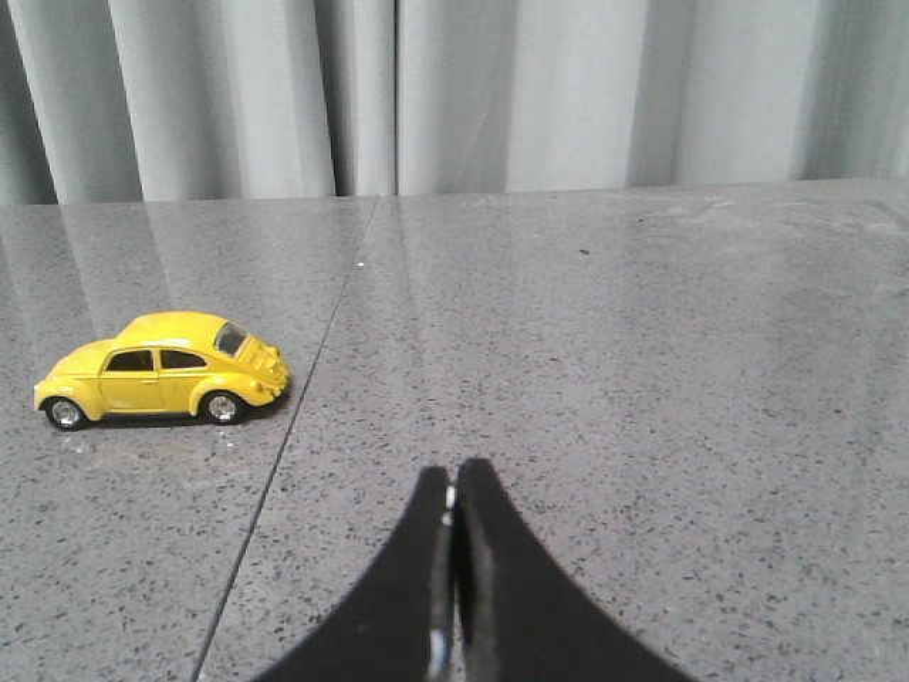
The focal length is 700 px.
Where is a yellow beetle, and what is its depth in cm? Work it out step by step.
Location: (175, 363)
Edge pixels: (158, 313), (163, 414)
Size in pixels = √((163 - 158)² + (414 - 313)²) = 101 px
Real size ≈ 4.8 cm
Distance = focal length × real size / size in pixels = 700 × 4.8 / 101 = 33.3 cm
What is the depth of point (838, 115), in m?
0.684
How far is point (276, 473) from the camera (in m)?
0.277
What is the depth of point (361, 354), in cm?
37.0
